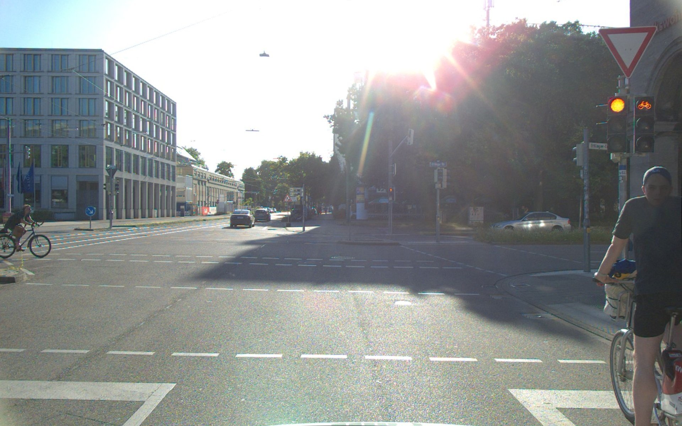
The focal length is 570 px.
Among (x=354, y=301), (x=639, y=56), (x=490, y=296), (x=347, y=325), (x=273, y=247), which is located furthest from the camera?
(x=273, y=247)

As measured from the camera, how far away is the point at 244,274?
539 inches

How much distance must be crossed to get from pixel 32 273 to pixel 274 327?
26.1ft

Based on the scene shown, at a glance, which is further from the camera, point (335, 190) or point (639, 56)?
point (335, 190)

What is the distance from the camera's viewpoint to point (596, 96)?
42862mm

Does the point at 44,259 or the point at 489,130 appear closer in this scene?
the point at 44,259

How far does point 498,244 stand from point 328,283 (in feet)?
43.5

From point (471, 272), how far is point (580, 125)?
29.8m

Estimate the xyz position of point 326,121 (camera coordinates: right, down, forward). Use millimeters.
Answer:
(-1840, -7752, 53099)

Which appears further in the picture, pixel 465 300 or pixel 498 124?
pixel 498 124

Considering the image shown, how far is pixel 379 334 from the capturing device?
7.50m

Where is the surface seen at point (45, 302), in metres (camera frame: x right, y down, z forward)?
(-4.87, 1.43, 9.28)

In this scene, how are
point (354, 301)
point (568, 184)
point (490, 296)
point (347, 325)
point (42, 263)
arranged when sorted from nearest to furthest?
1. point (347, 325)
2. point (354, 301)
3. point (490, 296)
4. point (42, 263)
5. point (568, 184)

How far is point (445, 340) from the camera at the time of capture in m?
7.10

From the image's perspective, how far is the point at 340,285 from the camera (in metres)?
12.1

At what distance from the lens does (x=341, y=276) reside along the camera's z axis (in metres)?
13.9

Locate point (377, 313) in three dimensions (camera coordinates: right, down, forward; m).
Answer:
(0.47, 1.54, 8.84)

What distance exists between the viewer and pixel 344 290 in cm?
1151

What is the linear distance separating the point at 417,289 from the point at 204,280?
15.1 feet

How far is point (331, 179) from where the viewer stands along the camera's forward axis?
7850 centimetres

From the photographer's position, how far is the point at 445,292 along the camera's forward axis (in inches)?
452

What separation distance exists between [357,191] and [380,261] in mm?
48905

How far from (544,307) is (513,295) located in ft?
4.71
